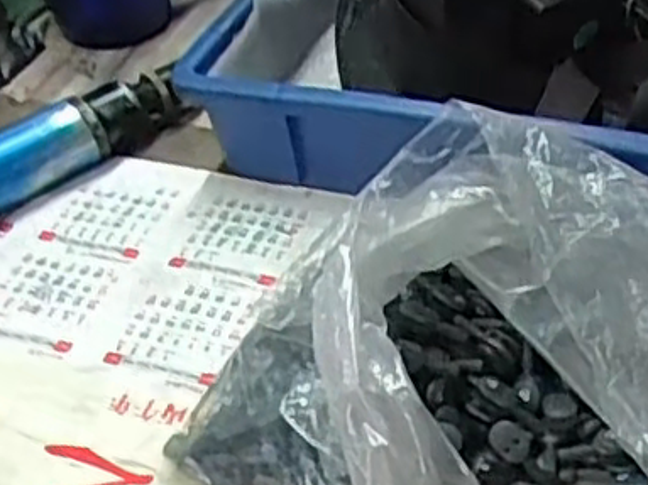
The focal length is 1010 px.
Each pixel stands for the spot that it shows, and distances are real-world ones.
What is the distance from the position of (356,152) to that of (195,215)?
0.342 feet

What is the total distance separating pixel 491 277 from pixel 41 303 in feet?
0.821

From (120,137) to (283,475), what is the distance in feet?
0.931

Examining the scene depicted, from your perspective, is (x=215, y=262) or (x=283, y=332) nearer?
(x=283, y=332)

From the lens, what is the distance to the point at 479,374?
44.5cm

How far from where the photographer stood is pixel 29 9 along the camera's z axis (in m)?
0.735

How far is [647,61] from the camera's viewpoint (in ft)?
1.992

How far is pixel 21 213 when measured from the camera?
1.992 feet

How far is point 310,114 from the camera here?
21.29 inches

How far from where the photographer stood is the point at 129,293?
558 mm

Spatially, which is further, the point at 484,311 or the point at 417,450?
the point at 484,311

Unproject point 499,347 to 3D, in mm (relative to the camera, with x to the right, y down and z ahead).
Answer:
(78, 47, 442)

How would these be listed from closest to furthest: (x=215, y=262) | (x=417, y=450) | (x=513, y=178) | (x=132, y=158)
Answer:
(x=417, y=450)
(x=513, y=178)
(x=215, y=262)
(x=132, y=158)

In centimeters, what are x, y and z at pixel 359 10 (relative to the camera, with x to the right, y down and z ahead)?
(2.3, -14.0, 62.9)

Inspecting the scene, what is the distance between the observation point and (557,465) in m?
0.424

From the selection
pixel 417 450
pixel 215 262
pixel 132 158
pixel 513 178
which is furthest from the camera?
pixel 132 158

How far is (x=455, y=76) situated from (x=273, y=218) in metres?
0.135

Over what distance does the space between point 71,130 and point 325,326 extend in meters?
0.278

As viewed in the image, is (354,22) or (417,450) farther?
(354,22)

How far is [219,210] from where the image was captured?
23.34 inches

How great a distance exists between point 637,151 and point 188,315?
0.243 meters

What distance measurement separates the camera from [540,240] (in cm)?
43.4

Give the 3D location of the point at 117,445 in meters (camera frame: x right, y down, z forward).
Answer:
(-0.095, 0.096, 0.485)
